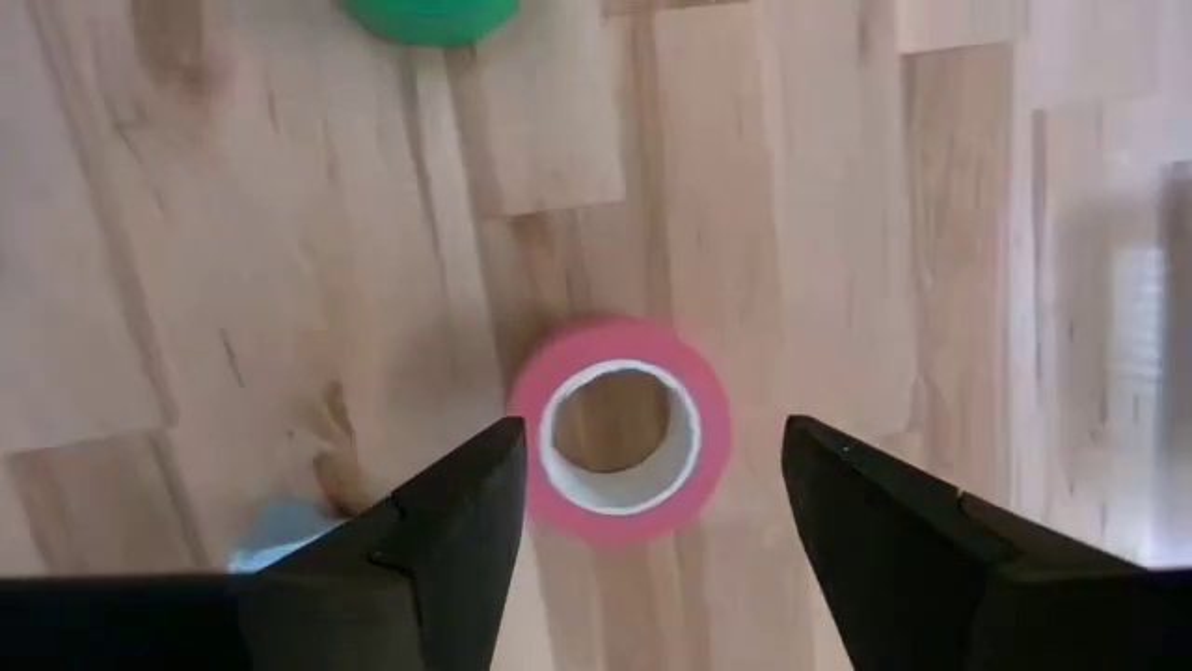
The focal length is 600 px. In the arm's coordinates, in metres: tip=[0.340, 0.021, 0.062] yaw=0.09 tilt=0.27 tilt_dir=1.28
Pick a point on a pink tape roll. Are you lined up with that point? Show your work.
Pink tape roll: pixel (619, 431)
Where the gripper would land: (617, 369)
Error right in the picture ≈ 0.000 m
Error up in the picture ≈ -0.020 m
Picture right, in the arm's axes = (cos(yaw), sin(yaw)) = (cos(0.09), sin(0.09)) = (0.996, 0.090)
Picture up, in the arm's axes = (-sin(yaw), cos(yaw)) = (-0.090, 0.996)
Move = error right × picture right + error up × picture up = 0.000 × (0.996, 0.090) + (-0.020) × (-0.090, 0.996) = (0.002, -0.020) m
New position = tip + move = (0.340, 0.021) + (0.002, -0.020) = (0.342, 0.001) m
Distance to move = √(0.002² + (-0.020)²) = 0.02010 m
Lined up (within 0.02 m)? 0.02010 ≥ 0.02, so no
